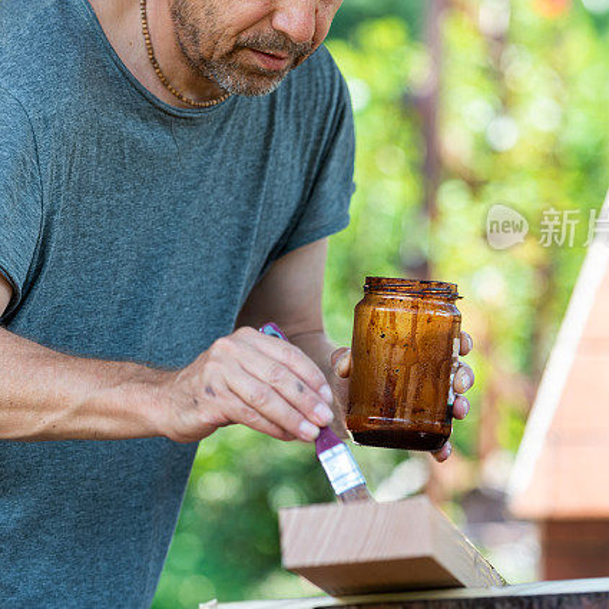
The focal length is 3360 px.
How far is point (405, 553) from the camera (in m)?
2.21
